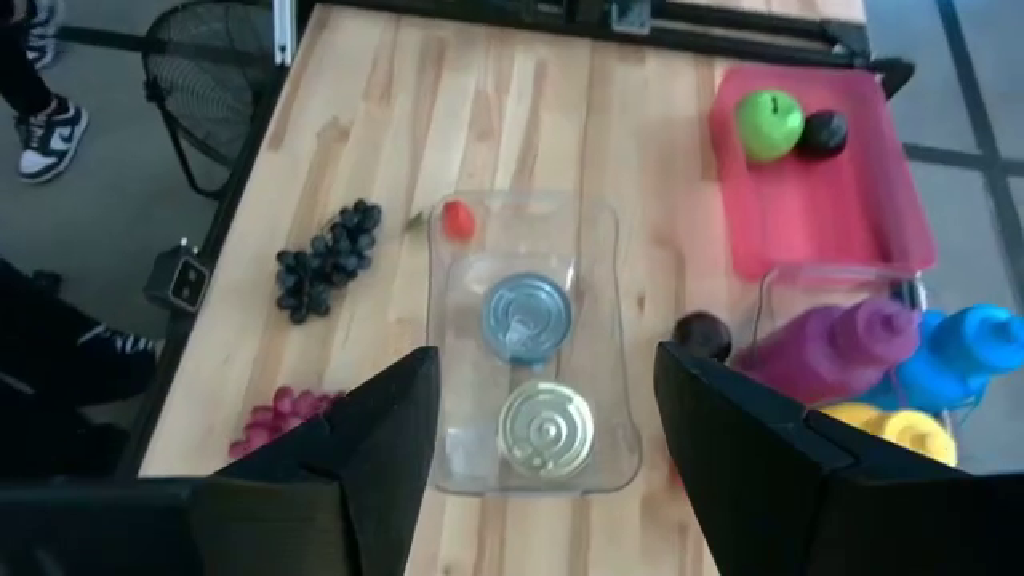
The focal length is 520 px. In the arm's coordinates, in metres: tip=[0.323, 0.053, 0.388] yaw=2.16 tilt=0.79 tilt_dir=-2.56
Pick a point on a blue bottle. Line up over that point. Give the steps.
Blue bottle: pixel (972, 341)
Where the gripper would land: (518, 489)
Offset right in the picture ~ 0.311 m
Offset up in the picture ~ 0.086 m
Picture right, in the arm's axes = (cos(yaw), sin(yaw)) = (cos(2.16), sin(2.16)) = (-0.556, 0.831)
Picture up, in the arm's axes = (-sin(yaw), cos(yaw)) = (-0.831, -0.556)
Move = offset right * picture right + offset up * picture up = 0.311 * (-0.556, 0.831) + 0.086 * (-0.831, -0.556) = (-0.244, 0.211) m
New position = tip + move = (0.323, 0.053) + (-0.244, 0.211) = (0.079, 0.264) m
Distance to move = sqrt((-0.244)**2 + 0.211**2) = 0.323 m
Lined up already (within 0.02 m)? 0.323 >= 0.02, so no
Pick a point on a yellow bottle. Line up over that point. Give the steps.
Yellow bottle: pixel (904, 426)
Where the gripper would land: (518, 489)
Offset right in the picture ~ 0.243 m
Offset up in the picture ~ 0.027 m
Picture right, in the arm's axes = (cos(yaw), sin(yaw)) = (cos(2.16), sin(2.16)) = (-0.556, 0.831)
Picture up, in the arm's axes = (-sin(yaw), cos(yaw)) = (-0.831, -0.556)
Move = offset right * picture right + offset up * picture up = 0.243 * (-0.556, 0.831) + 0.027 * (-0.831, -0.556) = (-0.158, 0.187) m
New position = tip + move = (0.323, 0.053) + (-0.158, 0.187) = (0.165, 0.240) m
Distance to move = sqrt((-0.158)**2 + 0.187**2) = 0.245 m
Lined up already (within 0.02 m)? 0.245 >= 0.02, so no
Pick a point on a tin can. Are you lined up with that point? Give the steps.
Tin can: pixel (546, 418)
Where the gripper would land: (518, 489)
Offset right in the picture ~ 0.023 m
Offset up in the picture ~ 0.057 m
Picture right, in the arm's axes = (cos(yaw), sin(yaw)) = (cos(2.16), sin(2.16)) = (-0.556, 0.831)
Picture up, in the arm's axes = (-sin(yaw), cos(yaw)) = (-0.831, -0.556)
Move = offset right * picture right + offset up * picture up = 0.023 * (-0.556, 0.831) + 0.057 * (-0.831, -0.556) = (-0.060, -0.013) m
New position = tip + move = (0.323, 0.053) + (-0.060, -0.013) = (0.263, 0.040) m
Distance to move = sqrt((-0.060)**2 + (-0.013)**2) = 0.061 m
Lined up (within 0.02 m)? 0.061 >= 0.02, so no
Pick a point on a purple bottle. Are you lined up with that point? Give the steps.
Purple bottle: pixel (826, 357)
Where the gripper would land: (518, 489)
Offset right in the picture ~ 0.228 m
Offset up in the picture ~ 0.084 m
Picture right, in the arm's axes = (cos(yaw), sin(yaw)) = (cos(2.16), sin(2.16)) = (-0.556, 0.831)
Picture up, in the arm's axes = (-sin(yaw), cos(yaw)) = (-0.831, -0.556)
Move = offset right * picture right + offset up * picture up = 0.228 * (-0.556, 0.831) + 0.084 * (-0.831, -0.556) = (-0.197, 0.143) m
New position = tip + move = (0.323, 0.053) + (-0.197, 0.143) = (0.126, 0.196) m
Distance to move = sqrt((-0.197)**2 + 0.143**2) = 0.243 m
Lined up (within 0.02 m)? 0.243 >= 0.02, so no
